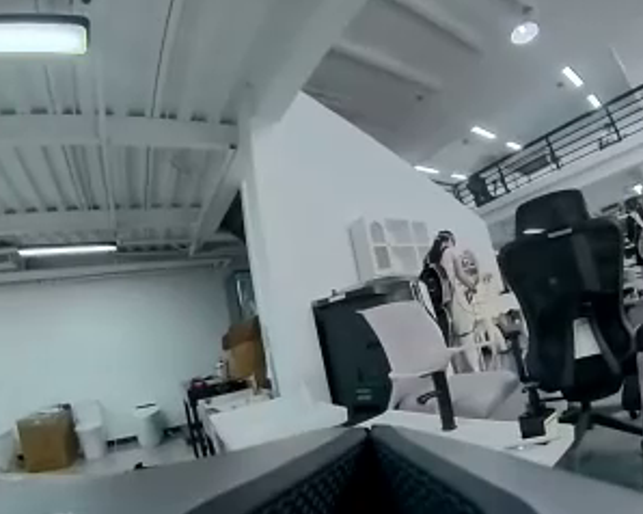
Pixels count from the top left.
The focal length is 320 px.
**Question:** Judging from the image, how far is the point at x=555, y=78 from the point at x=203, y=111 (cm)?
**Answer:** Just about 602.2 cm.

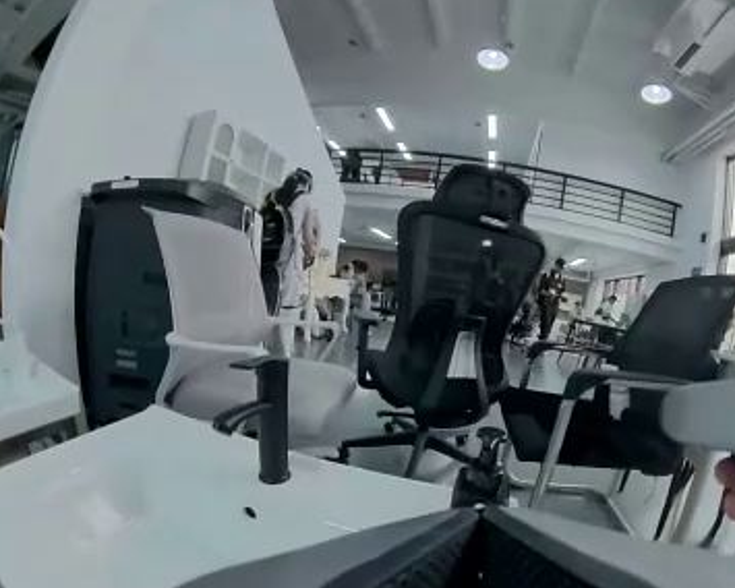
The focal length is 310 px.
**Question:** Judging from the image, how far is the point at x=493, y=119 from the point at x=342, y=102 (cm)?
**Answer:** Just about 308.6 cm.

